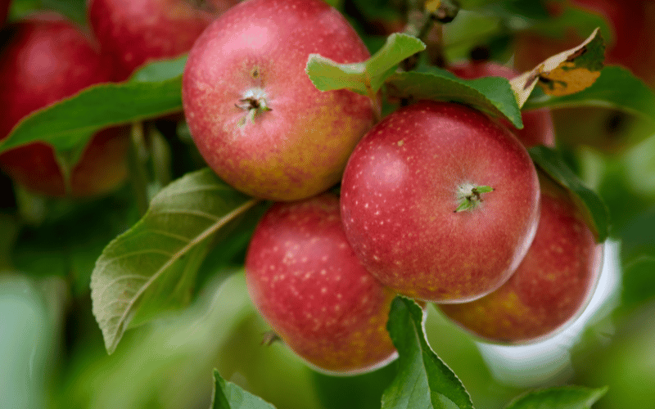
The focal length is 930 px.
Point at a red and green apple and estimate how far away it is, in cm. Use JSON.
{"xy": [440, 202], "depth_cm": 29.6}
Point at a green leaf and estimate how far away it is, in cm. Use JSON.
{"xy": [161, 253], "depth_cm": 35.1}
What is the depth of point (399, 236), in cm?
29.9
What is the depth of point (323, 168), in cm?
32.5
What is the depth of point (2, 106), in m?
0.417
